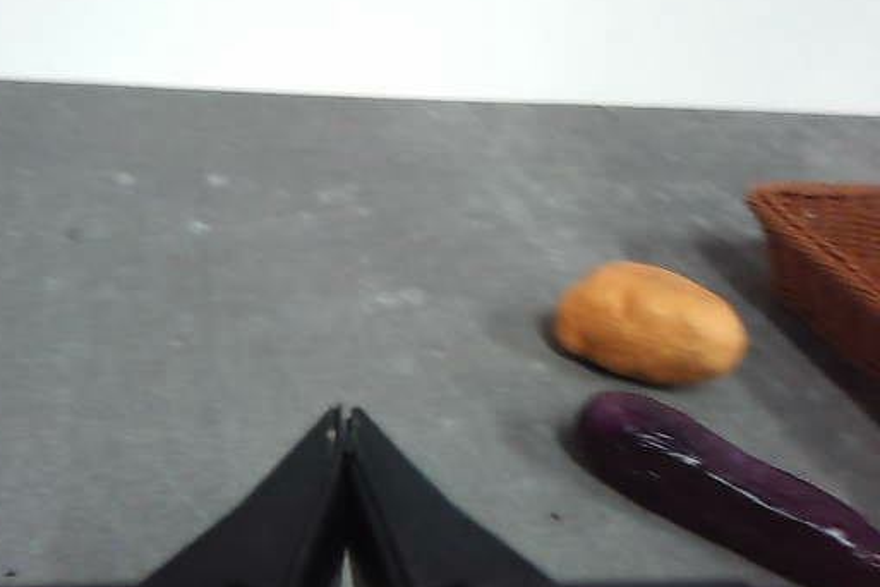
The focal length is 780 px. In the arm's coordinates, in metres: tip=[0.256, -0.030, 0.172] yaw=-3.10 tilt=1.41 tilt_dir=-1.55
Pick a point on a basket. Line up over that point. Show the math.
Basket: at (808, 277)
Where the gripper would land: below the picture
Offset right in the picture ≈ 0.282 m
Offset up in the picture ≈ 0.292 m
Picture right, in the arm's axes = (cos(yaw), sin(yaw)) = (cos(-3.10), sin(-3.10)) = (-0.999, -0.042)
Picture up, in the arm's axes = (-sin(yaw), cos(yaw)) = (0.042, -0.999)
Move = offset right × picture right + offset up × picture up = 0.282 × (-0.999, -0.042) + 0.292 × (0.042, -0.999) = (-0.269, -0.304) m
Target = tip + move = (0.256, -0.030) + (-0.269, -0.304) = (-0.013, -0.334) m
Distance to move = √((-0.269)² + (-0.304)²) = 0.406 m
Lined up to begin with (within 0.02 m)? 0.406 ≥ 0.02, so no
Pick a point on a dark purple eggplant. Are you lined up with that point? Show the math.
Dark purple eggplant: at (664, 460)
Where the gripper would land: below the picture
Offset right in the picture ≈ 0.151 m
Offset up in the picture ≈ 0.147 m
Picture right, in the arm's axes = (cos(yaw), sin(yaw)) = (cos(-3.10), sin(-3.10)) = (-0.999, -0.042)
Picture up, in the arm's axes = (-sin(yaw), cos(yaw)) = (0.042, -0.999)
Move = offset right × picture right + offset up × picture up = 0.151 × (-0.999, -0.042) + 0.147 × (0.042, -0.999) = (-0.145, -0.153) m
Target = tip + move = (0.256, -0.030) + (-0.145, -0.153) = (0.111, -0.183) m
Distance to move = √((-0.145)² + (-0.153)²) = 0.211 m
Lined up (within 0.02 m)? 0.211 ≥ 0.02, so no
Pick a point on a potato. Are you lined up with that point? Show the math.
Potato: at (645, 323)
Where the gripper would land: below the picture
Offset right in the picture ≈ 0.167 m
Offset up in the picture ≈ 0.230 m
Picture right, in the arm's axes = (cos(yaw), sin(yaw)) = (cos(-3.10), sin(-3.10)) = (-0.999, -0.042)
Picture up, in the arm's axes = (-sin(yaw), cos(yaw)) = (0.042, -0.999)
Move = offset right × picture right + offset up × picture up = 0.167 × (-0.999, -0.042) + 0.230 × (0.042, -0.999) = (-0.157, -0.237) m
Target = tip + move = (0.256, -0.030) + (-0.157, -0.237) = (0.099, -0.267) m
Distance to move = √((-0.157)² + (-0.237)²) = 0.284 m
Lined up (within 0.02 m)? 0.284 ≥ 0.02, so no
